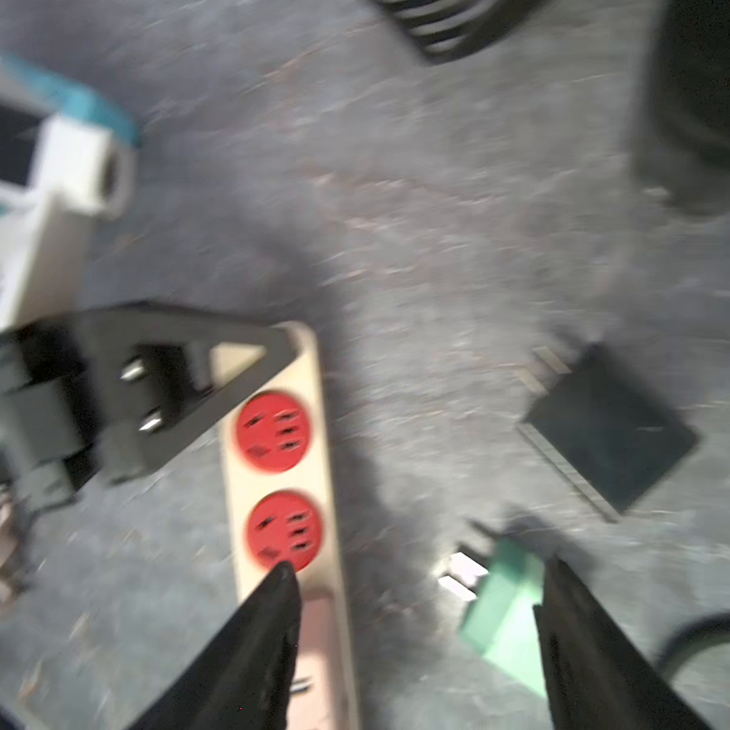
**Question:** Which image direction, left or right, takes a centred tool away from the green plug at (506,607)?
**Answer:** left

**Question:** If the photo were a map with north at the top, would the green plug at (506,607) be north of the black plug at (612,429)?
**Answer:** no

